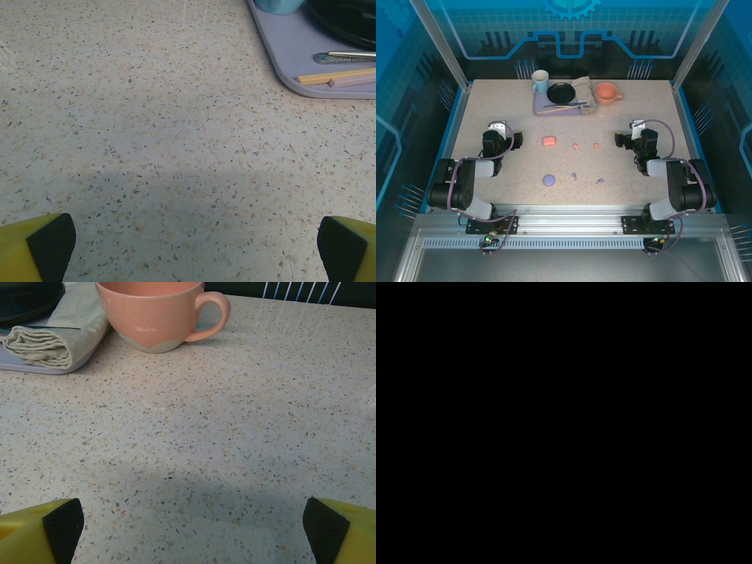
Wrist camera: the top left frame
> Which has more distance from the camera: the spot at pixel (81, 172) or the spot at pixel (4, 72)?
Of the two, the spot at pixel (4, 72) and the spot at pixel (81, 172), the farther is the spot at pixel (4, 72).
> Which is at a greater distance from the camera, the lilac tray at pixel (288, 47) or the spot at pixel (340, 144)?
Between the spot at pixel (340, 144) and the lilac tray at pixel (288, 47), the one that lies farther from the camera is the lilac tray at pixel (288, 47).
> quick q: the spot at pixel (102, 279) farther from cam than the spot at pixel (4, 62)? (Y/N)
N.
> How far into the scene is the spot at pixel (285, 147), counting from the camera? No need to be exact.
The range from the camera to the spot at pixel (285, 147) is 20 centimeters.
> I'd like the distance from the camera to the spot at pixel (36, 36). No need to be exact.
The spot at pixel (36, 36) has a depth from the camera of 26 centimeters.
